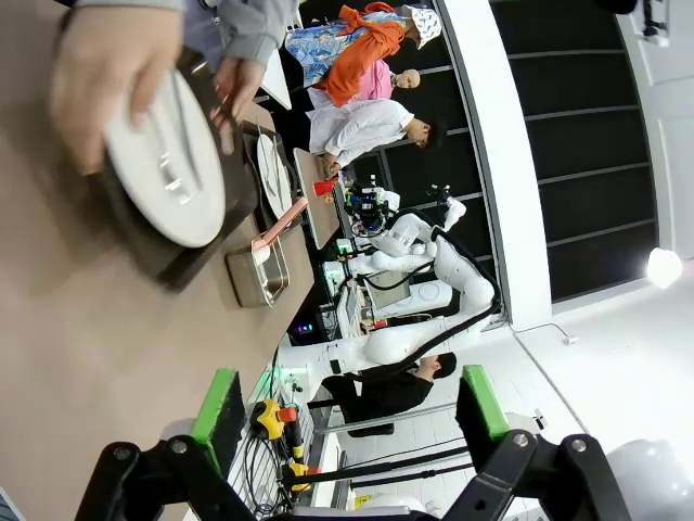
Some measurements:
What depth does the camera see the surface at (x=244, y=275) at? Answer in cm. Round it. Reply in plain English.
Along the camera's viewing axis, the surface at (x=244, y=275) is 65 cm out.
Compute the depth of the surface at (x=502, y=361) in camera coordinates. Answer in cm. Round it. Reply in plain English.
The camera sees the surface at (x=502, y=361) at a depth of 420 cm.
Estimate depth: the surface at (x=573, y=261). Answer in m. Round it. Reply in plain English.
The surface at (x=573, y=261) is at a depth of 4.75 m.
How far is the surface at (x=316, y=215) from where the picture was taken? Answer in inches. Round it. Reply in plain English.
Relative to the camera, the surface at (x=316, y=215) sits at a depth of 91 in.
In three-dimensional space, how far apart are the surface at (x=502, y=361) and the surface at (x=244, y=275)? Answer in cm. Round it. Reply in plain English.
Going straight from the surface at (x=502, y=361) to the surface at (x=244, y=275) covers 420 cm.
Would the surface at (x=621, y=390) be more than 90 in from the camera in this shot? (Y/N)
Y
